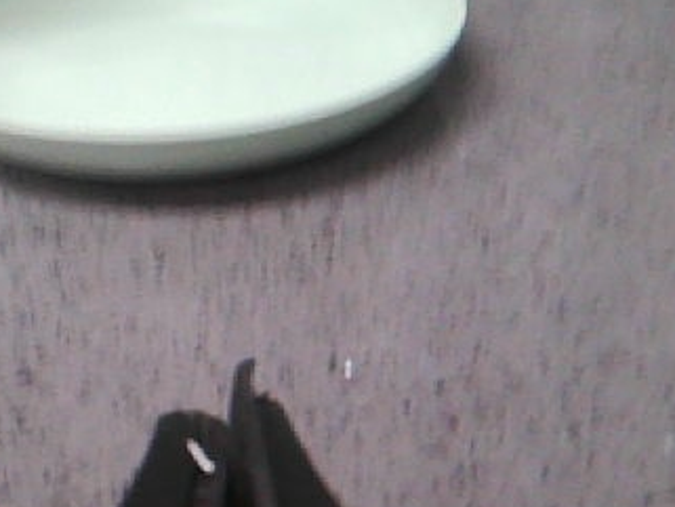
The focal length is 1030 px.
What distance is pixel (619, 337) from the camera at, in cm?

25 cm

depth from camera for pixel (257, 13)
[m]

0.40 m

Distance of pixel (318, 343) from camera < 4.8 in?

No

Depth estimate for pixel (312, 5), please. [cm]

40 cm

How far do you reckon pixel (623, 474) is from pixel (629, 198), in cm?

10 cm

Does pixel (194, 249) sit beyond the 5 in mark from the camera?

Yes

